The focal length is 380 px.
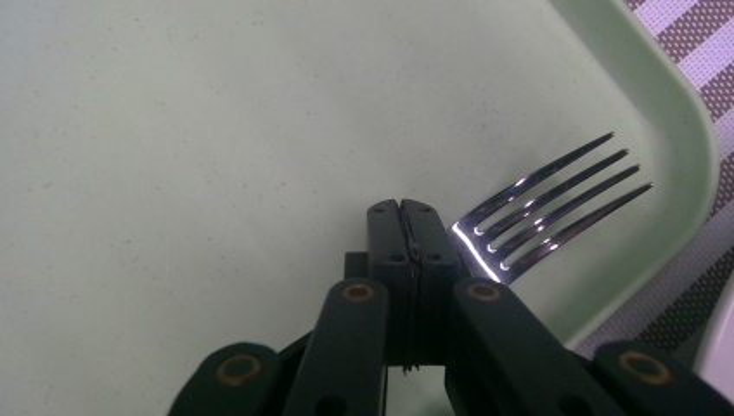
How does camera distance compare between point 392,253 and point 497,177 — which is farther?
point 497,177

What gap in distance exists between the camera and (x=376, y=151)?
4.53 inches

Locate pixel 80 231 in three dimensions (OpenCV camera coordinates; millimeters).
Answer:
(-83, 7, 109)

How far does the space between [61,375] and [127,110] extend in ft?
0.257

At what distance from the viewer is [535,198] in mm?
116

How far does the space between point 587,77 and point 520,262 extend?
0.209 feet

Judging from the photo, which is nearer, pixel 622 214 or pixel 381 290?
pixel 381 290

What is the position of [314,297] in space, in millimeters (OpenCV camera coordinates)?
(-15, 26, 111)

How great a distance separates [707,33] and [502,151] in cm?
8.3

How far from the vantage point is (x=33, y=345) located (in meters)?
0.106

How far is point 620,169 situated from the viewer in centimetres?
11.8

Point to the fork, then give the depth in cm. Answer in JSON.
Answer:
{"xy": [487, 238], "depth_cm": 11.4}

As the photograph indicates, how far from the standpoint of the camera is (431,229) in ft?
0.276

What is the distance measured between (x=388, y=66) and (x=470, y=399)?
94mm

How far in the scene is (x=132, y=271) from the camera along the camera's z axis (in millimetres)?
109

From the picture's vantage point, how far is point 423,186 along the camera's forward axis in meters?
0.115

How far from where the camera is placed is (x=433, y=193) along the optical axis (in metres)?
0.115
